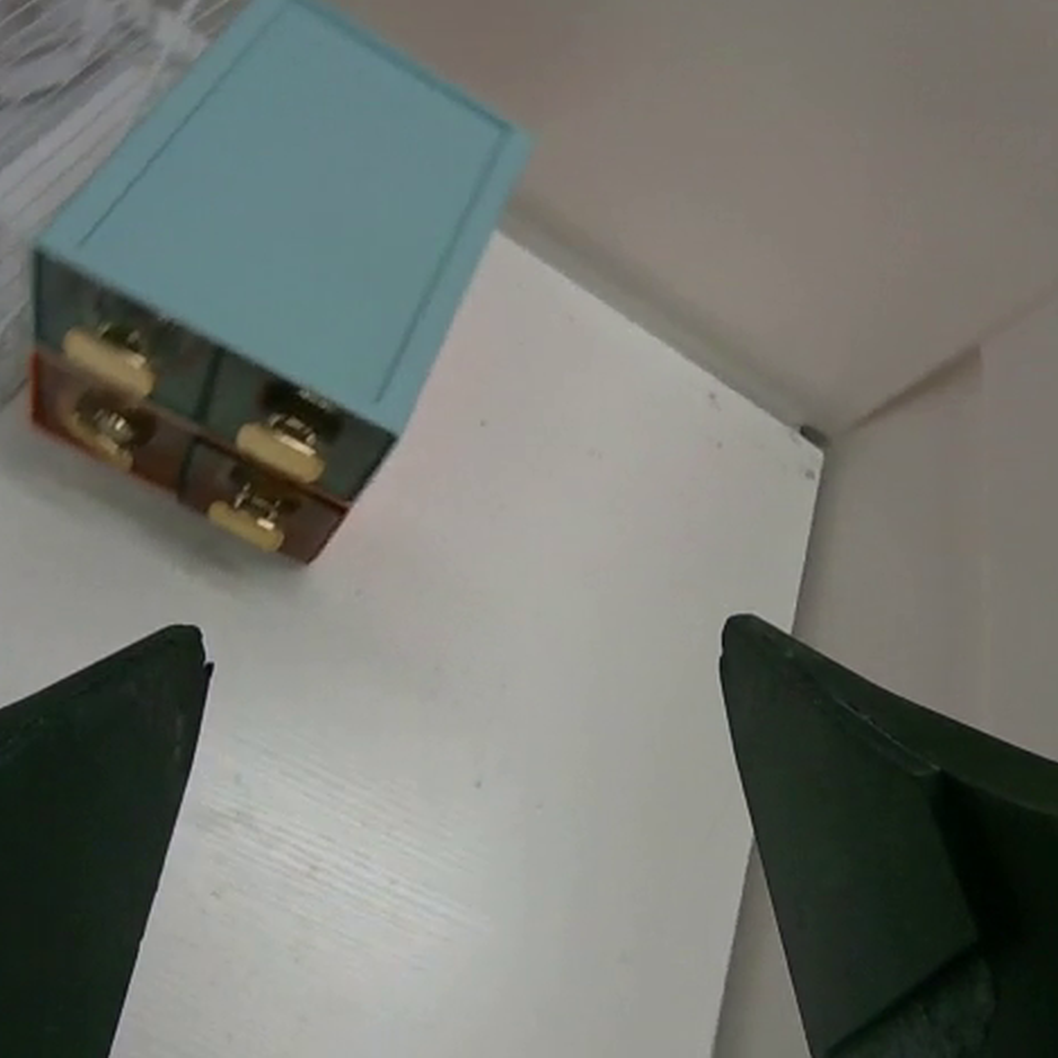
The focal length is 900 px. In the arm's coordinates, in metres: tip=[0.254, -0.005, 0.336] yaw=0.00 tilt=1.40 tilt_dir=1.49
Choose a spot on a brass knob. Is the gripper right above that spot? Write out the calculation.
Brass knob: pixel (116, 353)
Where the gripper would land: (180, 881)
Offset right in the image: about -0.074 m
Offset up in the image: about 0.186 m
Image right, in the arm's axes = (cos(yaw), sin(yaw)) = (cos(0.00), sin(0.00)) = (1.000, 0.000)
Image up, in the arm's axes = (-sin(yaw), cos(yaw)) = (0.000, 1.000)
Move = offset right * image right + offset up * image up = -0.074 * (1.000, 0.000) + 0.186 * (0.000, 1.000) = (-0.074, 0.186) m
New position = tip + move = (0.254, -0.005) + (-0.074, 0.186) = (0.180, 0.181) m
Length of the move = sqrt((-0.074)^2 + 0.186^2) = 0.200 m
Lined up (within 0.02 m)? 0.200 >= 0.02, so no
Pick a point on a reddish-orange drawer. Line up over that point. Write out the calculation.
Reddish-orange drawer: pixel (251, 504)
Where the gripper would land: (180, 881)
Offset right in the image: about 0.000 m
Offset up in the image: about 0.170 m
Image right, in the arm's axes = (cos(yaw), sin(yaw)) = (cos(0.00), sin(0.00)) = (1.000, 0.000)
Image up, in the arm's axes = (-sin(yaw), cos(yaw)) = (0.000, 1.000)
Move = offset right * image right + offset up * image up = 0.000 * (1.000, 0.000) + 0.170 * (0.000, 1.000) = (0.000, 0.170) m
New position = tip + move = (0.254, -0.005) + (0.000, 0.170) = (0.254, 0.165) m
Length of the move = sqrt(0.000^2 + 0.170^2) = 0.170 m
Lined up to begin with (within 0.02 m)? 0.170 >= 0.02, so no
